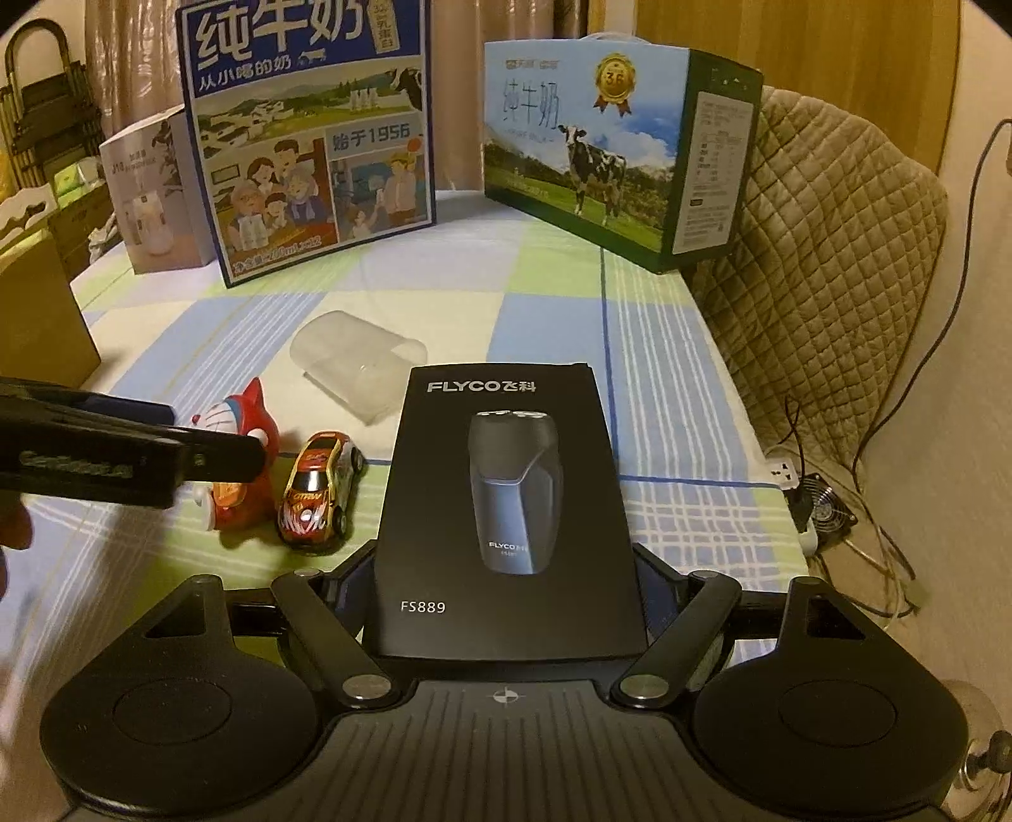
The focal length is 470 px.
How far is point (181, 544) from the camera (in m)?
0.187
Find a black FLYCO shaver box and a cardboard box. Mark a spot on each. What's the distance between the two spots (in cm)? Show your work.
Black FLYCO shaver box: pixel (504, 554), depth ≈ 12.2 cm
Cardboard box: pixel (623, 143), depth ≈ 33.2 cm
Offset in the image plane ≈ 29.3 cm
Depth offset = 33.2 - 12.2 = 21.0 cm
Straight-line distance = √(offset in the image plane² + depth offset²) = √(29.3² + 21.0²) = 36.0 cm
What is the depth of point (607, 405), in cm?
25.9
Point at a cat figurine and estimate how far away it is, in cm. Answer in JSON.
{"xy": [229, 506], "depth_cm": 17.4}
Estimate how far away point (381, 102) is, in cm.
33.6
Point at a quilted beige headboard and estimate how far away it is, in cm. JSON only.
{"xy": [813, 301], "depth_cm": 52.6}
